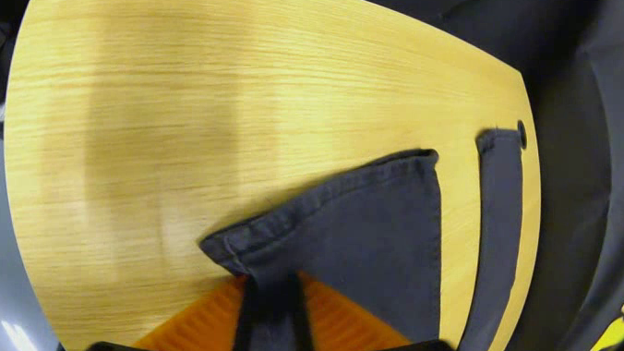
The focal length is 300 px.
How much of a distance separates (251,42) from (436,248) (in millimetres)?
208

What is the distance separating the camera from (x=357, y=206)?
0.557ft

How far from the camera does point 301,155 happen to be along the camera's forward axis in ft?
0.513

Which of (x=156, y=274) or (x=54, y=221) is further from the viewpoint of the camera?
(x=156, y=274)

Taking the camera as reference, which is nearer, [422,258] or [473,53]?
[422,258]

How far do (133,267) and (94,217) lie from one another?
31mm

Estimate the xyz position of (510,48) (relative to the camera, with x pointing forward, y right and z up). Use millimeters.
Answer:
(462, 432, 288)

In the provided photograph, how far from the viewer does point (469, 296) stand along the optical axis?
26.3cm

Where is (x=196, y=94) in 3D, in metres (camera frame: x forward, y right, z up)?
(0.127, -0.054, 0.044)

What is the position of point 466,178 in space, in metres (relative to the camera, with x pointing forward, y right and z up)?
(0.250, 0.146, -0.005)

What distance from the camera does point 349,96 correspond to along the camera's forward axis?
17.7cm

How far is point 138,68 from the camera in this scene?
0.111m

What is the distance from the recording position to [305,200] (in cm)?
15.0

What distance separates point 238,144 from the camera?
13.8 cm

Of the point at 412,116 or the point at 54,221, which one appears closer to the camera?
the point at 54,221

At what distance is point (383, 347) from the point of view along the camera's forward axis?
81 millimetres

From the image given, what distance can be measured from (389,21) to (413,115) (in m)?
0.092

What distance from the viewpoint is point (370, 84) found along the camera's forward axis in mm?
188

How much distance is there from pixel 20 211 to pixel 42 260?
27 mm

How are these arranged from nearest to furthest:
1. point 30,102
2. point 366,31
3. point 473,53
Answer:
1. point 30,102
2. point 366,31
3. point 473,53

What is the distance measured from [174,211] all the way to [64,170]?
0.056 metres

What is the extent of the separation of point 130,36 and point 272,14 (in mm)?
85

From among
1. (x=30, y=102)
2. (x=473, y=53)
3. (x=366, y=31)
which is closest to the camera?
(x=30, y=102)
